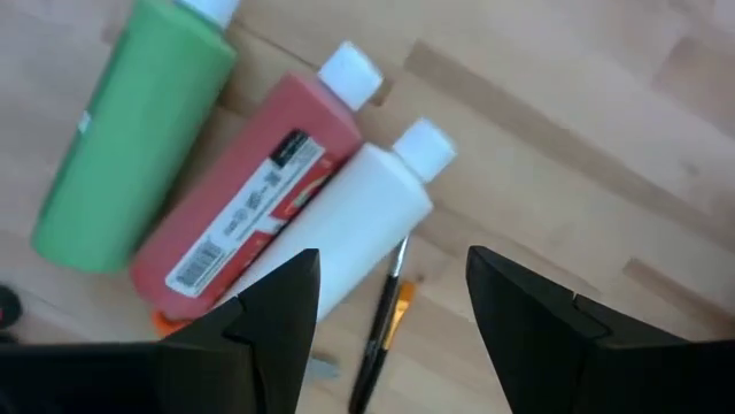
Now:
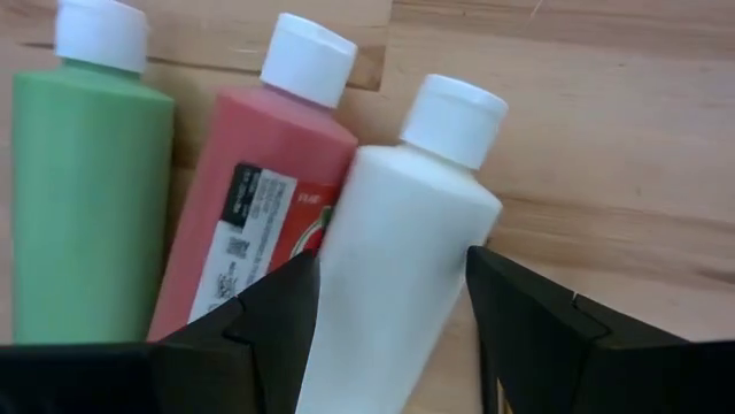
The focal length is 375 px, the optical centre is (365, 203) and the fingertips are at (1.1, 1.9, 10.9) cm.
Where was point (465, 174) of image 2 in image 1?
[420, 182]
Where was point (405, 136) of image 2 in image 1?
[395, 147]
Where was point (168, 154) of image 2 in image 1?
[217, 94]
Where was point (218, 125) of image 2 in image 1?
[282, 94]
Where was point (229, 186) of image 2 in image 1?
[282, 139]
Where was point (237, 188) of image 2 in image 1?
[288, 142]
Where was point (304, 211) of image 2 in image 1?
[320, 169]
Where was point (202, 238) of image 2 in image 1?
[250, 166]
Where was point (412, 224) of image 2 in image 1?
[385, 202]
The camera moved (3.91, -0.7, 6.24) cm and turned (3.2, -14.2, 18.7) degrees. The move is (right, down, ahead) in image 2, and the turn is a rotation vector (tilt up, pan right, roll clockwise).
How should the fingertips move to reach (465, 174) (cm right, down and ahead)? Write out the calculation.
Same point in image 1: (420, 182)
Lens distortion: small
Corrected for the turn = (420, 182) rotated by (-3.2, 14.2, -18.7) degrees = (511, 169)
Parallax in x = 511 − 465 = 46 px
Pixels from centre = 511 − 365 = 146 px
Depth = (focal length × move right − pixels from centre × move ahead) ÷ parallax = (375 × 3.91 − 146 × 6.24) ÷ 46 = (1466.25 − 911.04) ÷ 46 = 555.21 ÷ 46 = 12.1 cm
Right of the camera = (x − centre x) × depth ÷ focal length = (465 − 365) × 12.1 ÷ 375 = 3.2 cm
Down from the camera = (y − centre y) × depth ÷ focal length = (174 − 203) × 12.1 ÷ 375 = -0.9 cm
From the fingertips = (right, down, depth) − fingertips = (3.2, -0.9, 12.1) − (1.1, 1.9, 10.9) = (2.1, -2.8, 1.2) cm
Would the fingertips close on that exact spot? no
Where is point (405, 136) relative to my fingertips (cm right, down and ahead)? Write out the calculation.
Same point in image 1: (395, 147)
Lens distortion: small
Corrected for the turn = (395, 147) rotated by (-3.2, 14.2, -18.7) degrees = (473, 144)
Parallax in x = 473 − 405 = 68 px
Pixels from centre = 473 − 365 = 108 px
Depth = (focal length × move right − pixels from centre × move ahead) ÷ parallax = (375 × 3.91 − 108 × 6.24) ÷ 68 = (1466.25 − 673.92) ÷ 68 = 792.33 ÷ 68 = 11.7 cm
Right of the camera = (x − centre x) × depth ÷ focal length = (405 − 365) × 11.7 ÷ 375 = 1.2 cm
Down from the camera = (y − centre y) × depth ÷ focal length = (136 − 203) × 11.7 ÷ 375 = -2.1 cm
From the fingertips = (right, down, depth) − fingertips = (1.2, -2.1, 11.7) − (1.1, 1.9, 10.9) = (0.1, -4.0, 0.8) cm
Would the fingertips close on that exact spot? no
